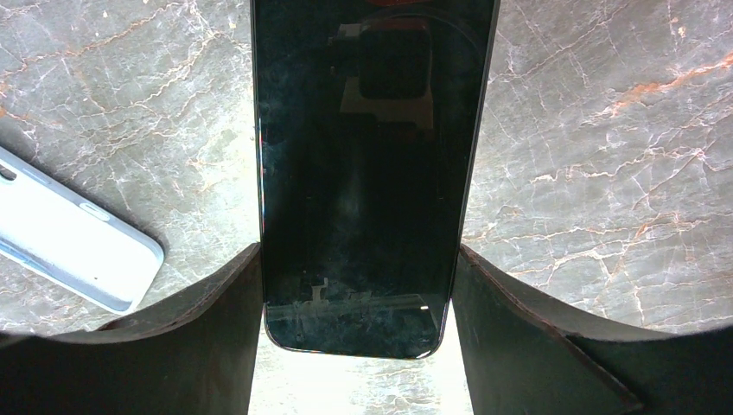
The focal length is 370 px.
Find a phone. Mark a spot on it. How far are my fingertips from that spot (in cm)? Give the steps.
Where the fingertips would meet: at (359, 252), depth ≈ 14.9 cm
Phone: at (370, 69), depth ≈ 11.3 cm
Ahead = object depth − fingertip depth = 11.3 − 14.9 = -3.6 cm
Right of the fingertips ≈ 0.4 cm
Down from the fingertips ≈ -6.0 cm
Straight-line distance = √(ahead² + right² + down²) = √((-3.6)² + 0.4² + (-6.0)²) = 7.0 cm
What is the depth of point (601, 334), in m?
0.062
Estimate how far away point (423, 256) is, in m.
0.132
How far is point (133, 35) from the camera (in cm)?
21.3
